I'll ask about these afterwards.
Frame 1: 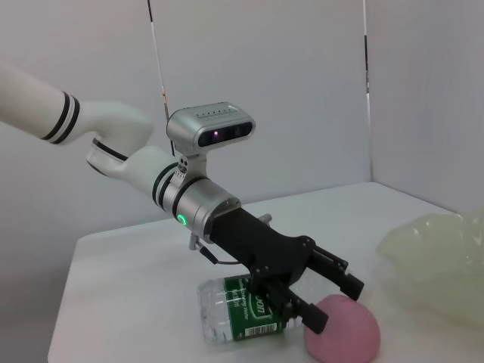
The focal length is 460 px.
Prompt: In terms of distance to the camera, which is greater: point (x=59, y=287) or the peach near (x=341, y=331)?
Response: Ranking point (x=59, y=287) and the peach near (x=341, y=331) by depth, the farther comes out as point (x=59, y=287).

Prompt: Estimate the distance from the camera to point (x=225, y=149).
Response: Point (x=225, y=149) lies at roughly 0.870 m from the camera.

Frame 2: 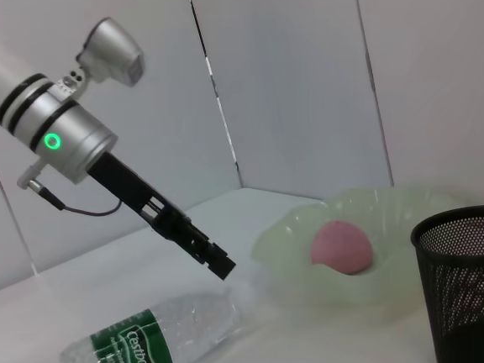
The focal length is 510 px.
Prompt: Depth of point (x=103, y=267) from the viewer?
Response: Point (x=103, y=267) lies at roughly 0.771 m from the camera.

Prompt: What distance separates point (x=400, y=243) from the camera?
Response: In this image, the depth of point (x=400, y=243) is roughly 0.559 m.

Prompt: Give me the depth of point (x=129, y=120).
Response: Measured from the camera, point (x=129, y=120) is 0.883 m away.

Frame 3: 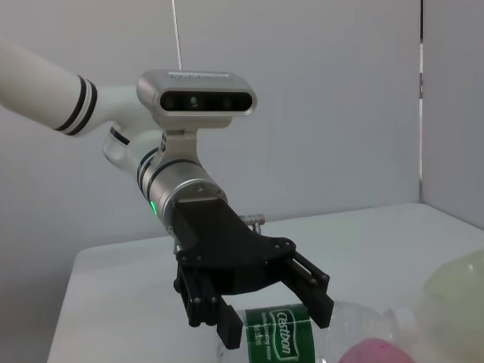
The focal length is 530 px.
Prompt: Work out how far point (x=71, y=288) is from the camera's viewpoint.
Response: The z-distance from the camera to point (x=71, y=288) is 0.688 m.

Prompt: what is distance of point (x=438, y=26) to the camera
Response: Seen from the camera, point (x=438, y=26) lies at a depth of 0.839 m.

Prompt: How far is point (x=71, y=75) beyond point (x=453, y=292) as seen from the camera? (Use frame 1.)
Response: Point (x=71, y=75) sits deeper in the scene than point (x=453, y=292), by 0.288 m.

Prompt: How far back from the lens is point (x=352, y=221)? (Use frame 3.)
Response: The image puts point (x=352, y=221) at a depth of 0.880 m.

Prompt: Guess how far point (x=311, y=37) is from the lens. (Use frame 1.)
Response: The camera is separated from point (x=311, y=37) by 0.862 m.

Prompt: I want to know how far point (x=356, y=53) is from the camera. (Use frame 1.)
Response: The image puts point (x=356, y=53) at a depth of 0.892 m.

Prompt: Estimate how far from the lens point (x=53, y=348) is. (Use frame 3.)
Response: The scene depth at point (x=53, y=348) is 0.545 m.

